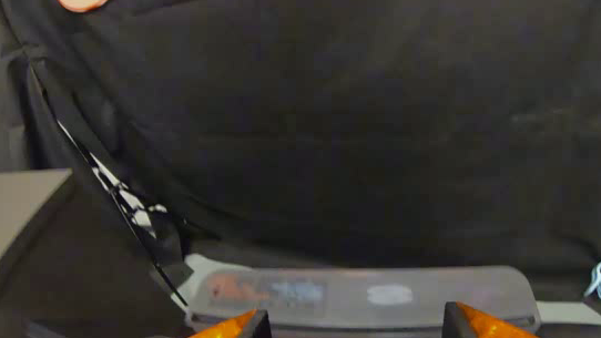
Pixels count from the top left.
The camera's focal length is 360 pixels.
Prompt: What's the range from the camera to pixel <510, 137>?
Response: roughly 673 millimetres

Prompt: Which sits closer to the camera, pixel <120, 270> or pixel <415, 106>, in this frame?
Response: pixel <120, 270>

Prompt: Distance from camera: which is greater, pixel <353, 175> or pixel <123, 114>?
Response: pixel <123, 114>

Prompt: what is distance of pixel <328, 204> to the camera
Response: roughly 978 millimetres

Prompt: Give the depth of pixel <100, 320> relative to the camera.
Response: roughly 257 millimetres

